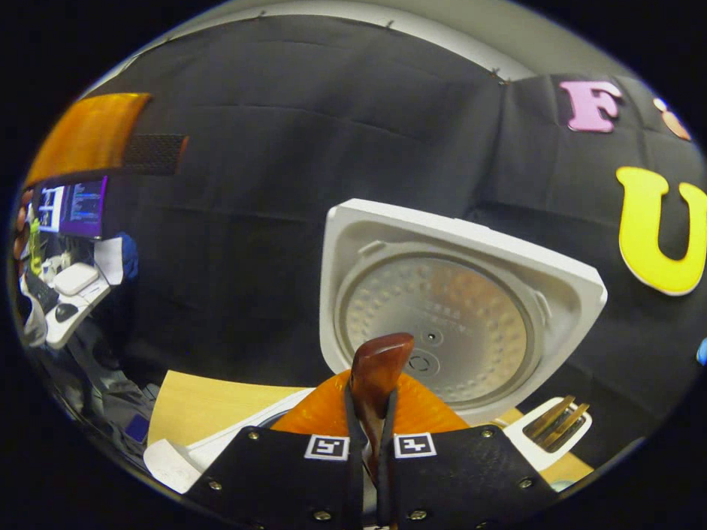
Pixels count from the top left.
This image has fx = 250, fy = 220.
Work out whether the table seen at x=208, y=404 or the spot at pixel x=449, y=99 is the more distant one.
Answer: spot at pixel x=449, y=99
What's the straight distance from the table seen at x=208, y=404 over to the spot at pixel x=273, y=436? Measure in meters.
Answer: 0.583
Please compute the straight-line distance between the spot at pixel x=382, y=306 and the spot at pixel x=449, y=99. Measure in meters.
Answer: 1.040
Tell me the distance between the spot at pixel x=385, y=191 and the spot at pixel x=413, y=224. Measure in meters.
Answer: 0.808
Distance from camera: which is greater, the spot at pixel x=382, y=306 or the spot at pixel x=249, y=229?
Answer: spot at pixel x=249, y=229
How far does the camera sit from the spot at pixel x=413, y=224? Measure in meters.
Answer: 0.146
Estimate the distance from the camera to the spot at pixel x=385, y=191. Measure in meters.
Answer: 0.893
